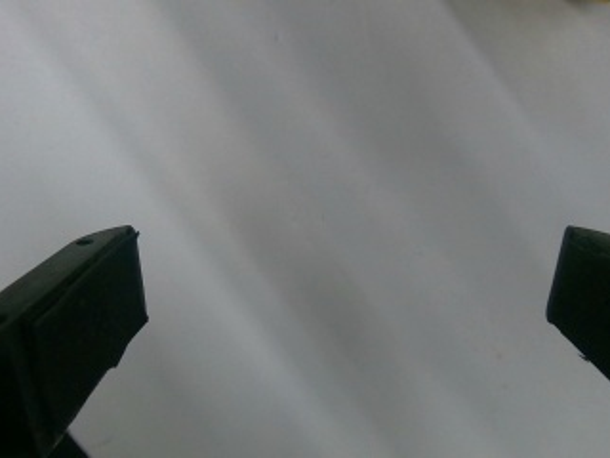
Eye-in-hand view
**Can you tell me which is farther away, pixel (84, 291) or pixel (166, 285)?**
Pixel (166, 285)

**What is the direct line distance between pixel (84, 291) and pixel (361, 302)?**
5.3 inches

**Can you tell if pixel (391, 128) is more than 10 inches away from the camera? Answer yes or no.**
No

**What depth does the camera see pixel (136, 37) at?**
7.1 inches

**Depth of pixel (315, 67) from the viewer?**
7.2 inches

